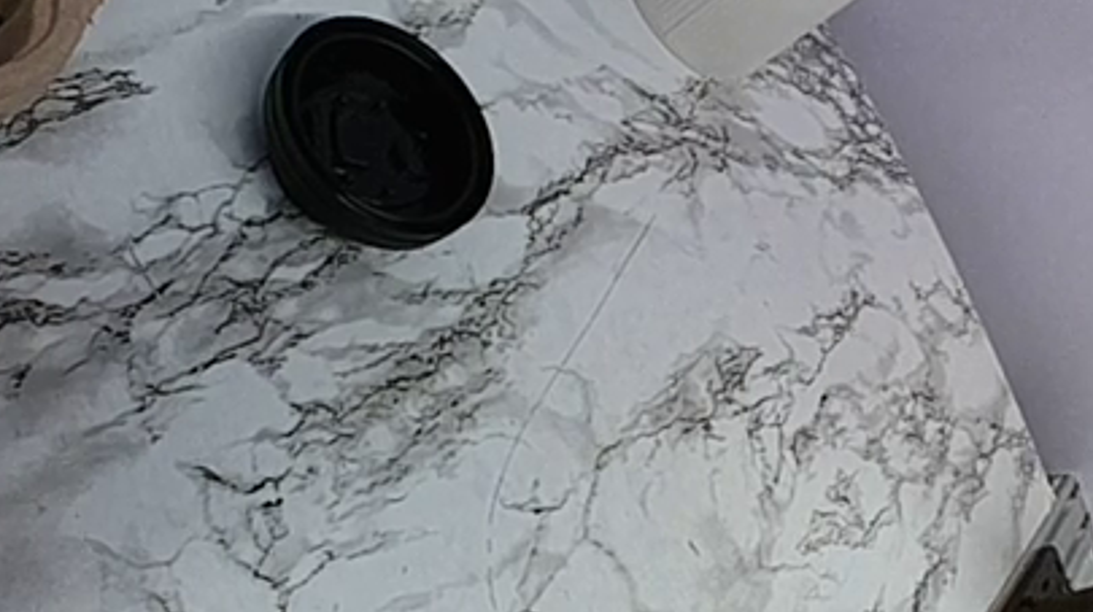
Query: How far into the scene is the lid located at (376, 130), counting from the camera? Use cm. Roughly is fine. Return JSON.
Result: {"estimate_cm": 34}
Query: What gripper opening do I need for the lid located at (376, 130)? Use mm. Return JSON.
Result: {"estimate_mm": 87}
